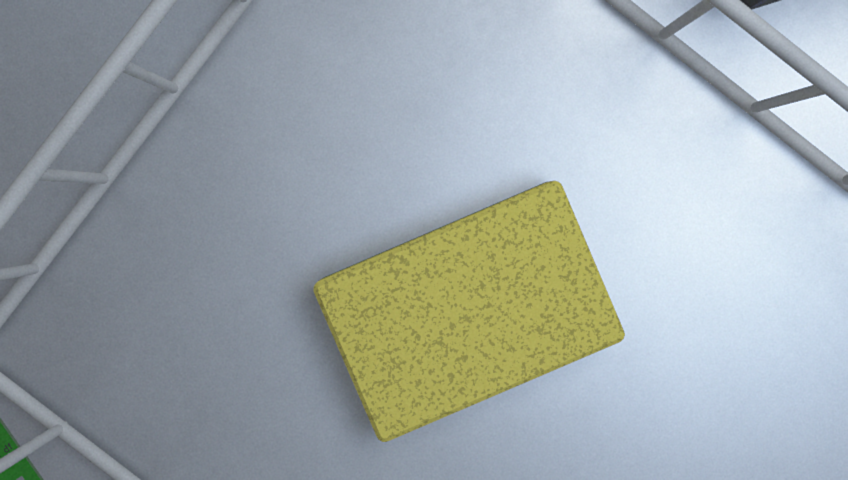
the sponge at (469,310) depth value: 17.6 in.
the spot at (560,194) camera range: 17.5 in.
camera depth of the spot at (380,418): 17.7 in.
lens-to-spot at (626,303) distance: 18.6 in.
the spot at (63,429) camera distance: 18.3 in.
